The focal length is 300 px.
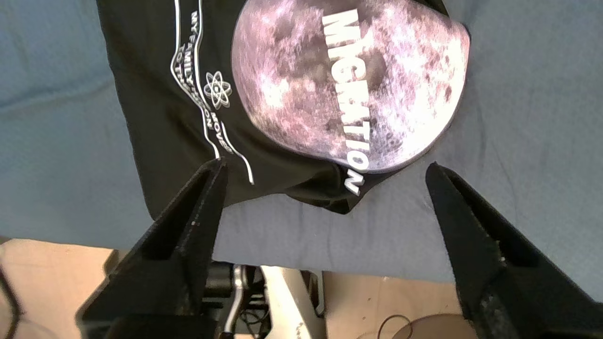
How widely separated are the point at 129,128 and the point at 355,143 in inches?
7.67

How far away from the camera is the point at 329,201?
0.265 m

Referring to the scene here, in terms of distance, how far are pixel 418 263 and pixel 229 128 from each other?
0.234 meters

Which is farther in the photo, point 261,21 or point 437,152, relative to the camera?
point 437,152

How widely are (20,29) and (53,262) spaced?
3.982ft

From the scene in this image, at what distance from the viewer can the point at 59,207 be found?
32.9 cm

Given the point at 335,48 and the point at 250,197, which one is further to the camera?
the point at 250,197

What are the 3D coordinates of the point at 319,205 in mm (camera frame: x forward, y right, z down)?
(276, 16, 32)

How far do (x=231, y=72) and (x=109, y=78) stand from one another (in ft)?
0.515

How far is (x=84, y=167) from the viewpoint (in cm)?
31.4

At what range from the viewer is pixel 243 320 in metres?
0.792

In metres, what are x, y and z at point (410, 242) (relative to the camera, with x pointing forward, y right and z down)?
(0.300, 0.107, 0.072)

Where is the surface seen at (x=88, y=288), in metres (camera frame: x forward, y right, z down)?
(1.148, -0.818, 0.454)

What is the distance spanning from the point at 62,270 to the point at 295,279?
3.393ft

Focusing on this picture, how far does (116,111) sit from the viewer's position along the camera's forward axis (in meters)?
0.291

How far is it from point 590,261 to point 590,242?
0.088 ft

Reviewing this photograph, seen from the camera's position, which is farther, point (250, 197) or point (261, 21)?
point (250, 197)

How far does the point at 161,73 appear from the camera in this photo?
0.759 feet

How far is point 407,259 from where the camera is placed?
0.311 meters

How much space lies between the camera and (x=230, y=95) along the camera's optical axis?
20.7 cm

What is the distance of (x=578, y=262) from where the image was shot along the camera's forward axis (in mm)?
296
